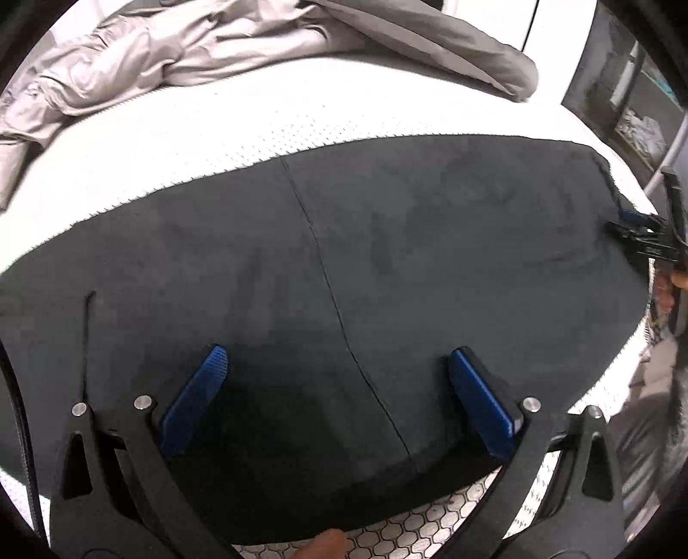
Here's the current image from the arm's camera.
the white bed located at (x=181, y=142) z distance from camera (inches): 11
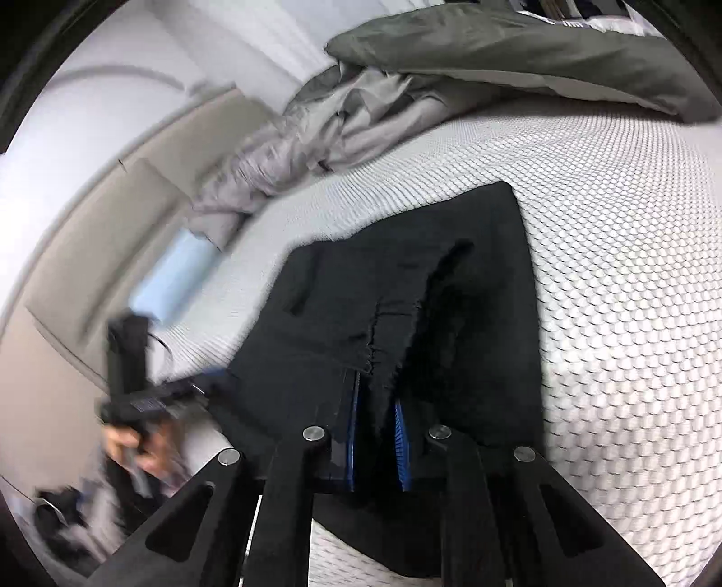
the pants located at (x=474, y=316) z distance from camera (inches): 7
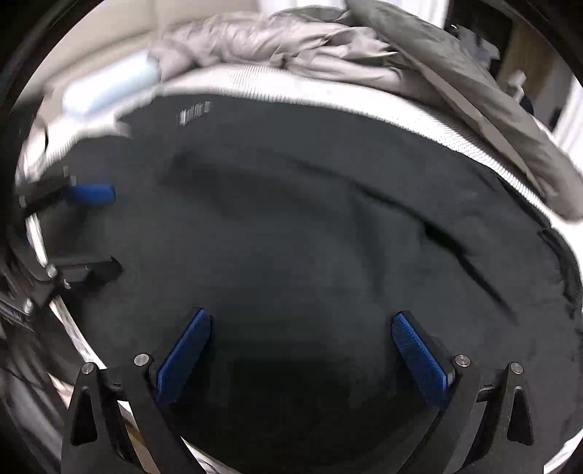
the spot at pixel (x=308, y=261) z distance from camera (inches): 5
